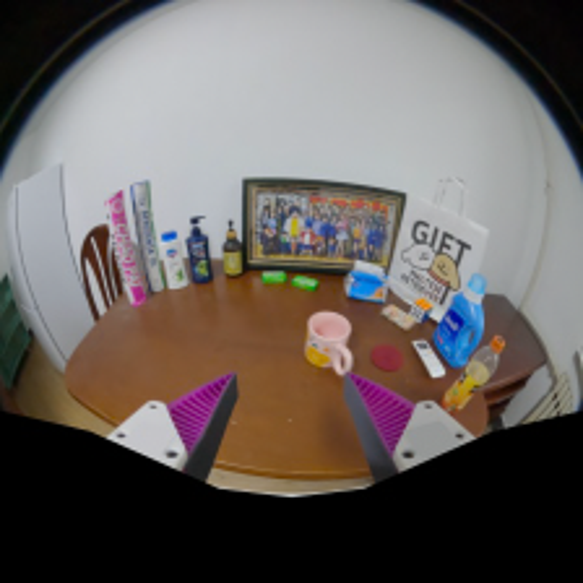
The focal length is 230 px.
Report the point-to-point distance between the spot at (407, 121) and the round wooden table seen at (235, 352). [centimeters] A rough figure will do. Answer: roughly 98 centimeters
Report the point-to-point distance between the orange bottle seen at (472, 381) and the blue carton seen at (461, 326). [centimeters] A rough figure will do. Answer: roughly 18 centimeters
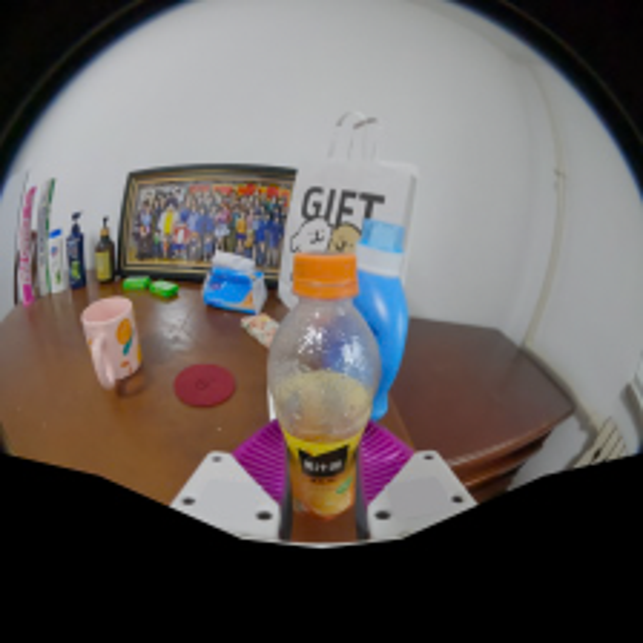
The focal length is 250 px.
Report the point-to-point distance between the spot at (305, 107) and the blue jug seen at (377, 311). [centimeters] A rough figure will do. Answer: roughly 69 centimeters
Report the point-to-point distance between the pink cup seen at (113, 343) and the white GIFT bag seen at (351, 208). [centimeters] A rough figure will do. Answer: roughly 44 centimeters
